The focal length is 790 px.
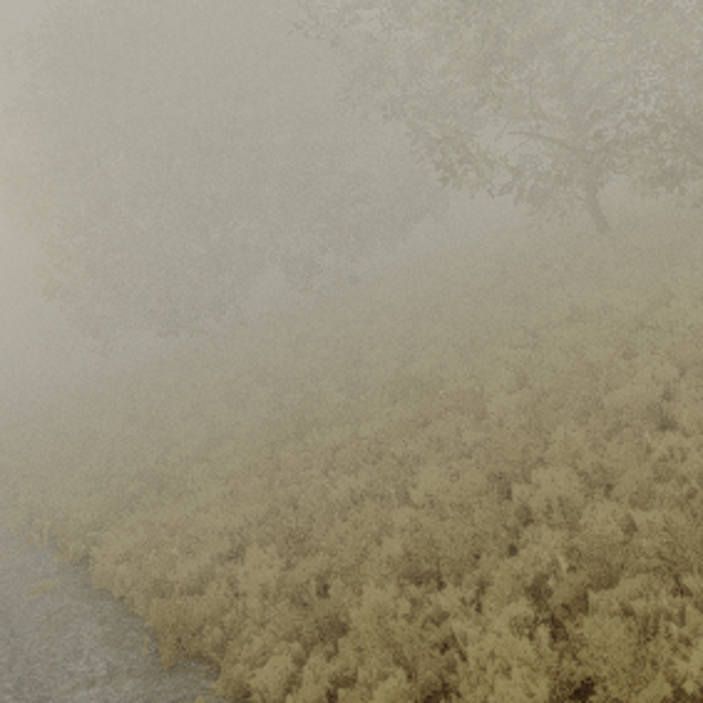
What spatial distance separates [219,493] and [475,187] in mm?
11086

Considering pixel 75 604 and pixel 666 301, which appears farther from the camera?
pixel 666 301

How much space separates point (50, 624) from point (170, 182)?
25.2 m

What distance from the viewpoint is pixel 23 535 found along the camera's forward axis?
1683 centimetres

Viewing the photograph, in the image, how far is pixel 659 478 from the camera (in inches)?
358

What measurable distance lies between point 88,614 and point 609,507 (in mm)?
7224

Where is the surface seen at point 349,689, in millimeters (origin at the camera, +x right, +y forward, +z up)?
(60, 7643, -2961)

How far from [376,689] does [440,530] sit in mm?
2073

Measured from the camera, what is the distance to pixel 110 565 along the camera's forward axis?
526 inches

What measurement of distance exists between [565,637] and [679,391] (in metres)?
4.54

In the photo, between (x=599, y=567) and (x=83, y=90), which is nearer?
(x=599, y=567)

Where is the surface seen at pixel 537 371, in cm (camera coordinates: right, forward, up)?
(333, 1384, -33)

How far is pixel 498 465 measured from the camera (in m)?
10.7

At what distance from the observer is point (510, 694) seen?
19.2ft

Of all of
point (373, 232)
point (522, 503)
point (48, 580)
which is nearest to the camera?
point (522, 503)

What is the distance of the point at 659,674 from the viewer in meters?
5.64

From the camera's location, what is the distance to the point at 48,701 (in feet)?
32.0

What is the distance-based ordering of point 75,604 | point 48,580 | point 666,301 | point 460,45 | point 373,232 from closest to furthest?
1. point 75,604
2. point 48,580
3. point 666,301
4. point 460,45
5. point 373,232
